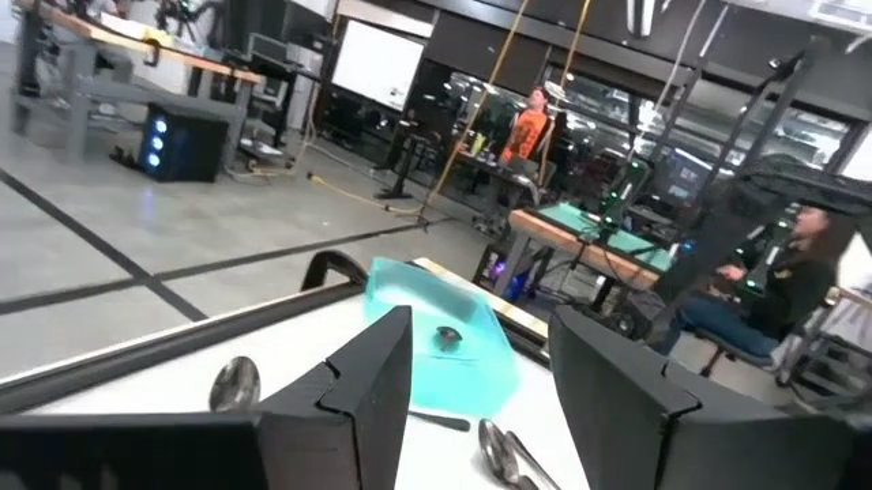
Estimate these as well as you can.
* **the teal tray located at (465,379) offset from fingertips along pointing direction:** 12 in
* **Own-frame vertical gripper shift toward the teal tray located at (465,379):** Down
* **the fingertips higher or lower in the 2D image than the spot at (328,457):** Higher
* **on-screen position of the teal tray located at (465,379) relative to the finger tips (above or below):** Below
